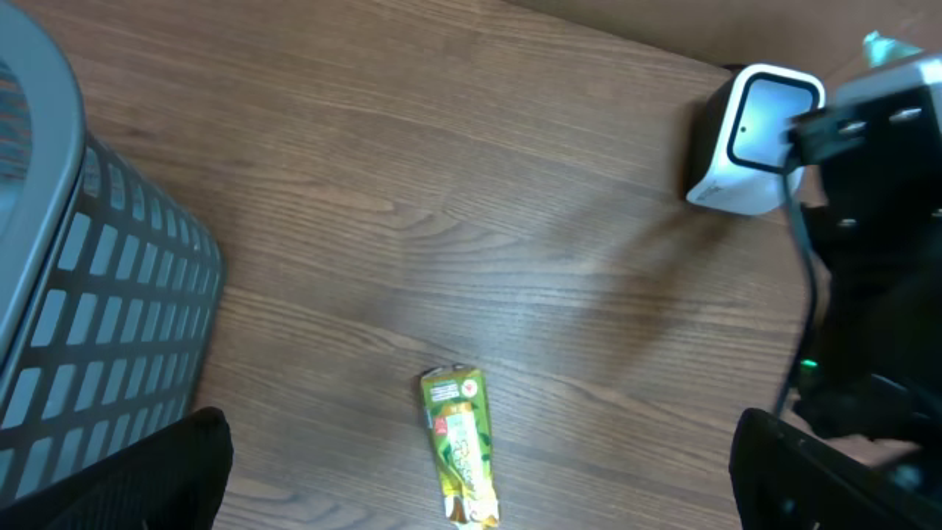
What's the left-right separation from the fingertips to the grey basket near x=112, y=270?
19.3 cm to the left
How far do the fingertips need to slide left or right to match up with the green packet near x=452, y=383?
1.9 cm to the left
